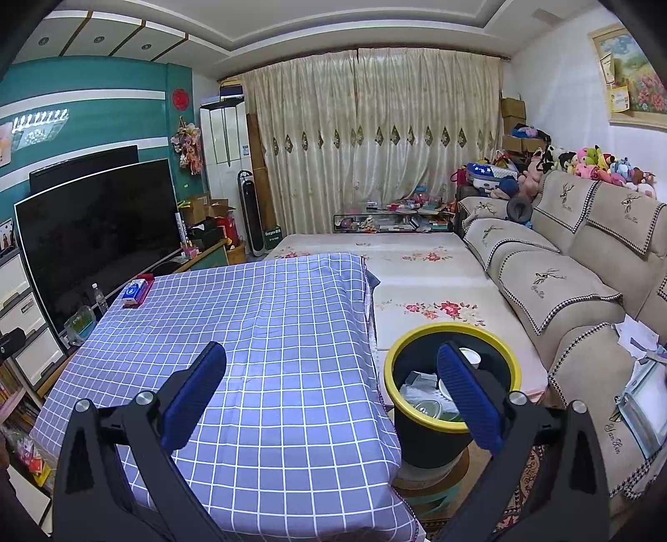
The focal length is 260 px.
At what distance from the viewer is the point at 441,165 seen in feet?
8.20

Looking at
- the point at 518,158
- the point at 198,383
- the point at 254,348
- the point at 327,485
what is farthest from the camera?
the point at 518,158

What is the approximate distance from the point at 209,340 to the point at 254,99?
3115mm

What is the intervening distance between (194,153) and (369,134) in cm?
188.0

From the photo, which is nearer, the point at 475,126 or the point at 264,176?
the point at 475,126

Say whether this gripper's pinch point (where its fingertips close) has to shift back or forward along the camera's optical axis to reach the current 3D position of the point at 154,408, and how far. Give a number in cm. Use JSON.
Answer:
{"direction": "back", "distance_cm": 7.0}

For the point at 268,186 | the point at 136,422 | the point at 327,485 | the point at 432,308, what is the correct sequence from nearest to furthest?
the point at 136,422
the point at 327,485
the point at 432,308
the point at 268,186

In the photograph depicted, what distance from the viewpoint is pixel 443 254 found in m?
1.92

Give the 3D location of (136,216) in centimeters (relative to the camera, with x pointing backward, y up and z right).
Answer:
(-151.6, 44.0, -149.3)

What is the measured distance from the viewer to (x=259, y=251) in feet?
8.79

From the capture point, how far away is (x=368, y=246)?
2205 mm

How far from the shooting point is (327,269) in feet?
1.91

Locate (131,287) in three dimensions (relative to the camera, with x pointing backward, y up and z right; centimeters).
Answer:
(-53.7, -3.8, -54.0)

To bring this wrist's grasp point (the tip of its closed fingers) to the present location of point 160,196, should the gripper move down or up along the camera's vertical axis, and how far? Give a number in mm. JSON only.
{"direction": "up", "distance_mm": 675}

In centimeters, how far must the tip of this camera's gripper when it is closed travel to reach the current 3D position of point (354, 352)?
24.0

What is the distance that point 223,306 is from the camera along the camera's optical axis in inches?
19.49

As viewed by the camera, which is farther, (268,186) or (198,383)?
(268,186)

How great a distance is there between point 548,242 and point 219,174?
3035mm

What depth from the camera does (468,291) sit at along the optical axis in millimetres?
1391

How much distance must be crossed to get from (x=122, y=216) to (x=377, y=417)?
202.5 centimetres

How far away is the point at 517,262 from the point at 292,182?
250.6 cm

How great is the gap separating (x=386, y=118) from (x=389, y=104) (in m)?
0.17

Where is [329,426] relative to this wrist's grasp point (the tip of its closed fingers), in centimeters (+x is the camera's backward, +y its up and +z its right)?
(-12.0, -13.2, -0.3)

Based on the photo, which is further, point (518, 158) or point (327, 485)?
point (518, 158)

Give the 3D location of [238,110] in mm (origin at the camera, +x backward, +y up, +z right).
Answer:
(-2217, 1750, -998)

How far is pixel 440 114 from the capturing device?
2.22 m

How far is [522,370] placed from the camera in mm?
775
